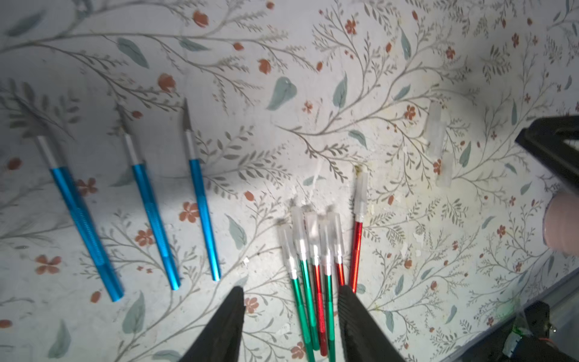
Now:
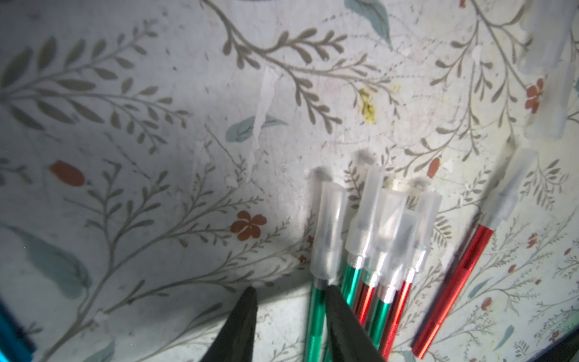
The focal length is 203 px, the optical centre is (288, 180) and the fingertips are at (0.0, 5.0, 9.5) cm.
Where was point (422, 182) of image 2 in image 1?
[385, 207]
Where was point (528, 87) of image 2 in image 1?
[433, 162]
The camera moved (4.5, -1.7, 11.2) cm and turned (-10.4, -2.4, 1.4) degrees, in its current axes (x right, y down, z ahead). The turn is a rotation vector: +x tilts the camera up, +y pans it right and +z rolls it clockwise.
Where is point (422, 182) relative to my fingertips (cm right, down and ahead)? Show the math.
In image 1: (385, 207)
Lens distortion: small
Without the rotation = (385, 207) rotated by (10.4, 2.4, -1.4) degrees = (395, 168)
Disparity in x = 395 - 422 = -27 px
Pixels from centre = 395 - 288 = 107 px
Depth = (focal length × move right - pixels from centre × move ahead) / disparity = (203 × 4.5 - 107 × 11.2) / (-27) = (913.5 - 1198.4) / (-27) = -284.9 / (-27) = 10.6 cm
Right of the camera = (x - centre x) × depth / focal length = (422 - 288) × 10.6 / 203 = 7.0 cm
Down from the camera = (y - centre y) × depth / focal length = (182 - 180) × 10.6 / 203 = 0.1 cm
Offset = (right, down, depth) - fingertips = (7.0, 0.1, 10.6) - (0.0, 5.0, 9.5) = (7.0, -4.9, 1.1) cm
Would closing now pinch that exact spot? no
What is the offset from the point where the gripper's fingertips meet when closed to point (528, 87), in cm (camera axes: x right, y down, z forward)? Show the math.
In image 1: (433, 162)
Lens distortion: small
Without the rotation = (433, 162) rotated by (10.4, 2.4, -1.4) degrees = (451, 119)
Disparity in x = 451 - 528 = -77 px
Pixels from centre = 451 - 288 = 163 px
Depth = (focal length × move right - pixels from centre × move ahead) / disparity = (203 × 4.5 - 163 × 11.2) / (-77) = (913.5 - 1825.6) / (-77) = -912.1 / (-77) = 11.8 cm
Right of the camera ≈ 14.0 cm
Down from the camera ≈ -5.2 cm
Offset = (right, down, depth) - fingertips = (14.0, -5.2, 11.8) - (0.0, 5.0, 9.5) = (14.0, -10.2, 2.3) cm
Would closing now pinch that exact spot? no
